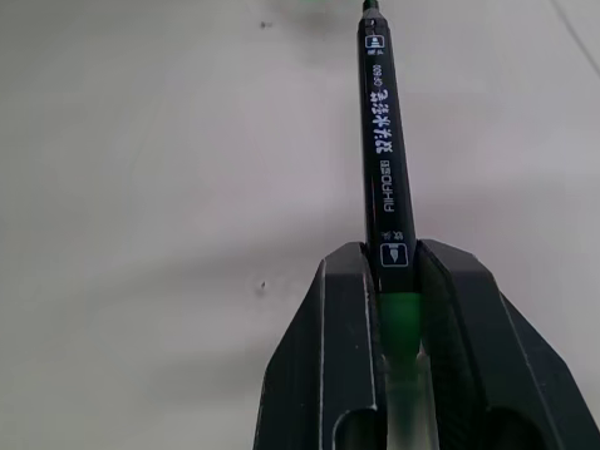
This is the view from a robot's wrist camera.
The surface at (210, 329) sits 16.9cm from the camera.
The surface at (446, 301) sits 7.2cm from the camera.
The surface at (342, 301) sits 7.2cm from the camera.
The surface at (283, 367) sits 6.4cm from the camera.
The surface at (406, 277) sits 9.1cm from the camera.
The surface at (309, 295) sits 7.5cm from the camera.
